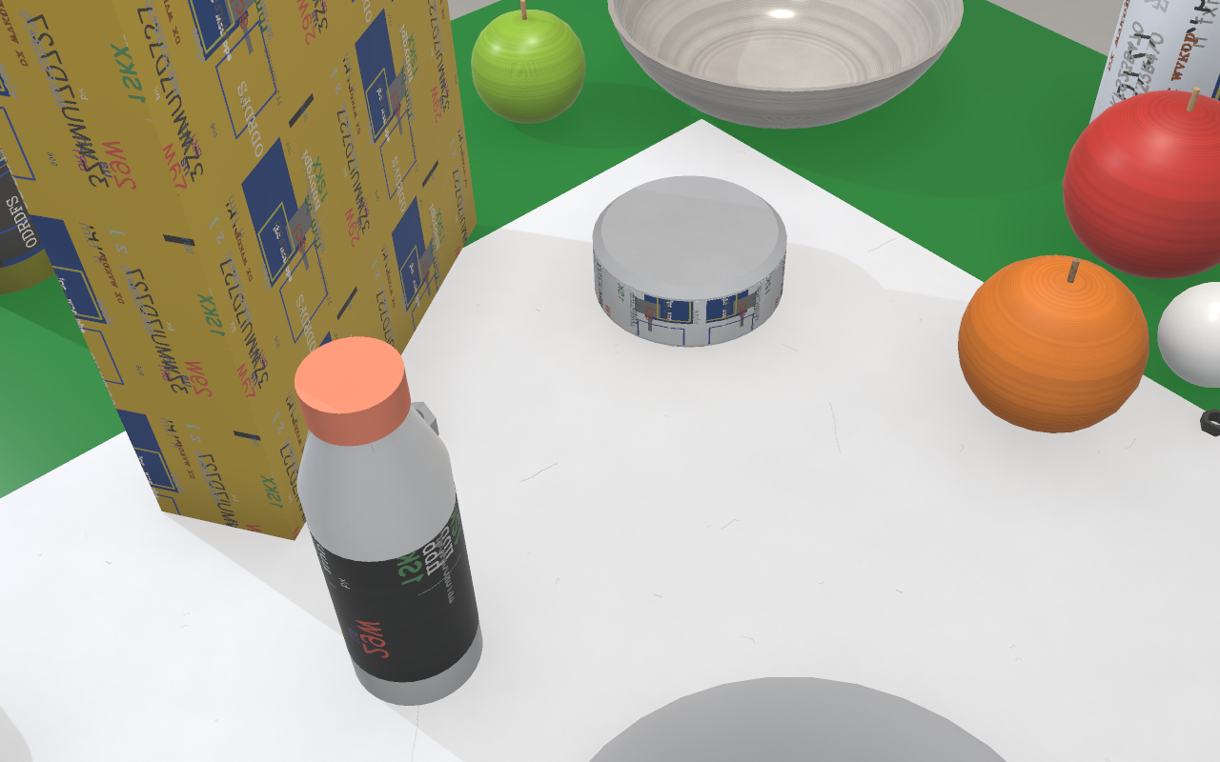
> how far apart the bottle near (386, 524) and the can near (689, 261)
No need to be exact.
Around 0.22 meters
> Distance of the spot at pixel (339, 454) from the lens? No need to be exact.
Around 0.35 meters
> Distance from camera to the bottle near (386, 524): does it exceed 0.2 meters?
Yes
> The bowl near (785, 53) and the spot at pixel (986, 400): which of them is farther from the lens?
The bowl near (785, 53)
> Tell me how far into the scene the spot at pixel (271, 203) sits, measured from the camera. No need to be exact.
Around 0.41 meters
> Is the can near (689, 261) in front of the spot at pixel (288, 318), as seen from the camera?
No
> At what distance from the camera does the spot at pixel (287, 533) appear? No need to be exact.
Around 0.47 meters
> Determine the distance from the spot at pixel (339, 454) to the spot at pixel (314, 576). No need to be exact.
Around 0.13 meters
